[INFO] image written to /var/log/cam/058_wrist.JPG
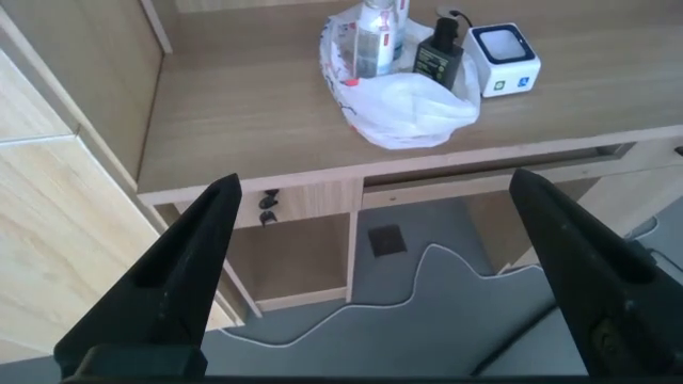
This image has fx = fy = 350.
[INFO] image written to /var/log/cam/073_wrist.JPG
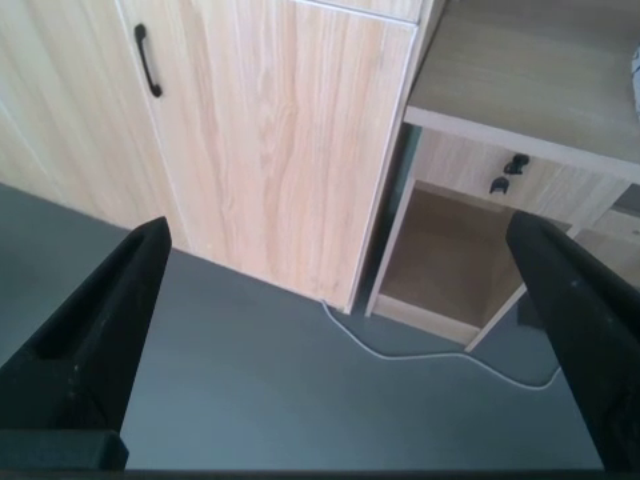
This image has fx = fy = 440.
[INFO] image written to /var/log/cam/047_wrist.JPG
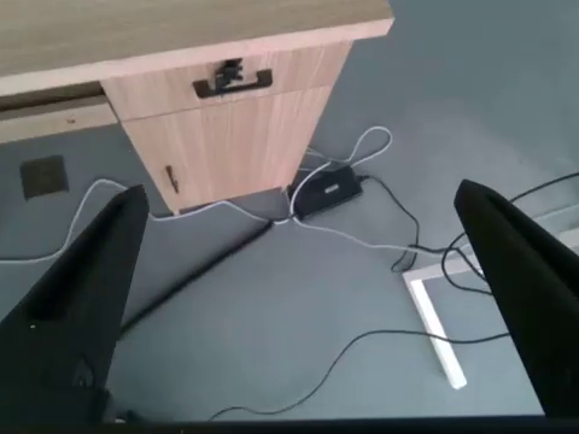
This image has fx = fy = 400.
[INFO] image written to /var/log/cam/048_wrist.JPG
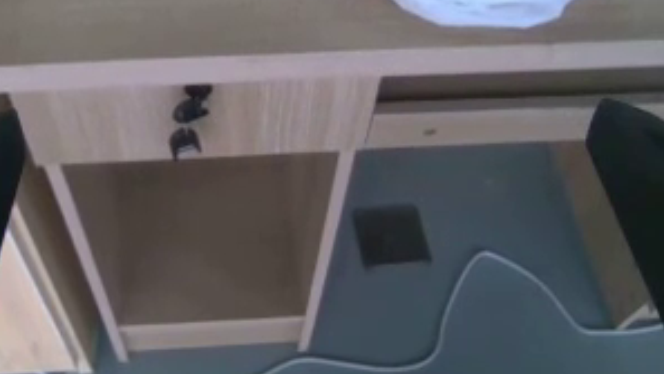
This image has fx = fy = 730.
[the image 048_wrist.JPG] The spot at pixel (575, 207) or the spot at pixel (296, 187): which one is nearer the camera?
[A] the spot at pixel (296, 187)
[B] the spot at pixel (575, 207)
A

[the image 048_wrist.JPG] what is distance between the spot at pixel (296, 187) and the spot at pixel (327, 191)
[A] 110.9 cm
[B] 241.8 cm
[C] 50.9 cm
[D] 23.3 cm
D

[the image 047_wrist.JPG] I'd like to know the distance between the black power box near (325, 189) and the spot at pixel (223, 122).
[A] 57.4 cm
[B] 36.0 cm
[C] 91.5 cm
A

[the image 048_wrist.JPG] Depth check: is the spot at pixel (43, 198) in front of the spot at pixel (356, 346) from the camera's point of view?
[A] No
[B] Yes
B

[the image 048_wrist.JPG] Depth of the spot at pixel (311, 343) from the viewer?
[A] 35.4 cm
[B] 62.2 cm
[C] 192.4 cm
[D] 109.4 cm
D

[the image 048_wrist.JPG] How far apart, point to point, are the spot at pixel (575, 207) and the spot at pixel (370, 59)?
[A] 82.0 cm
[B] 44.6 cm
A

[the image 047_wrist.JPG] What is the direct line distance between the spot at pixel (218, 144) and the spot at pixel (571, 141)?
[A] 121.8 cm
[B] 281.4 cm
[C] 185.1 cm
A

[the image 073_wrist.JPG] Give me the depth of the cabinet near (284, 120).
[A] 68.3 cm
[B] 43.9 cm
A

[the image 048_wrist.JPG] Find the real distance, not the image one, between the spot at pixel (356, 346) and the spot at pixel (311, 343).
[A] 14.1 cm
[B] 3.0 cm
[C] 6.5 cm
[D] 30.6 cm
C

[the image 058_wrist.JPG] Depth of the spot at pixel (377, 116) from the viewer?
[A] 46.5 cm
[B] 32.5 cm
A

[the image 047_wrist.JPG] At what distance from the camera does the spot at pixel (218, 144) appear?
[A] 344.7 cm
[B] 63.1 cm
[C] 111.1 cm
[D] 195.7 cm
B

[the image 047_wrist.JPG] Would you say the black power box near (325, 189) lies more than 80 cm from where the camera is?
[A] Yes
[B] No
A

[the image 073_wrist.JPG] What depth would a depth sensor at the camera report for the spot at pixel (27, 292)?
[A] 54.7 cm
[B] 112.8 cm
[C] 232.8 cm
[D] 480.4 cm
B

